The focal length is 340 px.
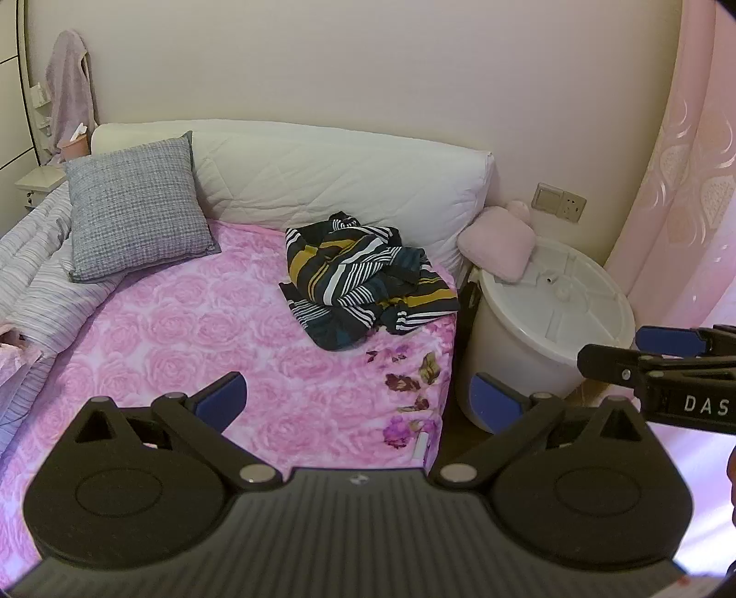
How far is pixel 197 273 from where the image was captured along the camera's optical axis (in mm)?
848

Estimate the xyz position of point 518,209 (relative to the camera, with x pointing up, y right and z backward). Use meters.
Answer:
(0.245, 0.469, -0.920)

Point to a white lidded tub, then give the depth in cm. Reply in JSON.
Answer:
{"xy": [552, 312], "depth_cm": 78.1}

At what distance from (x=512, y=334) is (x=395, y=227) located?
0.398 m

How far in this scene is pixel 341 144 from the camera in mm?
857

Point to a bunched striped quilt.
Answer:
(42, 276)

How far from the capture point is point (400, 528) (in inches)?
1.85

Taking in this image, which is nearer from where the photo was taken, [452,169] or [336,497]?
[336,497]

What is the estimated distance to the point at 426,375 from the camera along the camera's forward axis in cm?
63.6

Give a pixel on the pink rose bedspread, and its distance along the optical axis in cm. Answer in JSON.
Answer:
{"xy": [194, 321], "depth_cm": 73.1}

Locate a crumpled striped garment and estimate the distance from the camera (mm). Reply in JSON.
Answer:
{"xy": [364, 276], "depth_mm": 726}

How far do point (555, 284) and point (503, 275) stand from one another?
19.1cm

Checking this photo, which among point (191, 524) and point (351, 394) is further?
point (351, 394)

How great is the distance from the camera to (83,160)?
733mm

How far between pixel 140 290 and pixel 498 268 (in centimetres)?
94.2

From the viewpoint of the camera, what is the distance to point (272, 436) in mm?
539

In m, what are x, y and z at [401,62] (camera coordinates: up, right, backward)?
(0.612, 0.115, -0.764)

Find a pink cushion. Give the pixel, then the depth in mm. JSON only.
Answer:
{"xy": [498, 244], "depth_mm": 828}

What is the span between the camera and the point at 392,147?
84.0 centimetres

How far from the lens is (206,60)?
0.832m

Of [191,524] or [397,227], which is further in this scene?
[397,227]

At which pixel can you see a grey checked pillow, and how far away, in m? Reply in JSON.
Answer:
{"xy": [133, 206], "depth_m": 0.790}

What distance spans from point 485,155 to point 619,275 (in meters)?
0.554
